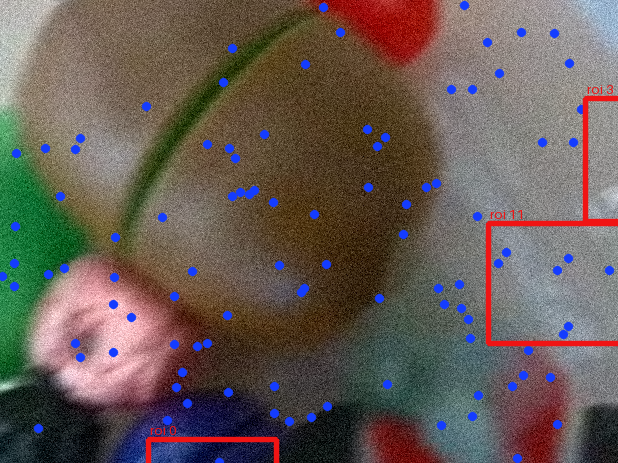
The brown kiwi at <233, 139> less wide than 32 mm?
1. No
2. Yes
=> 1
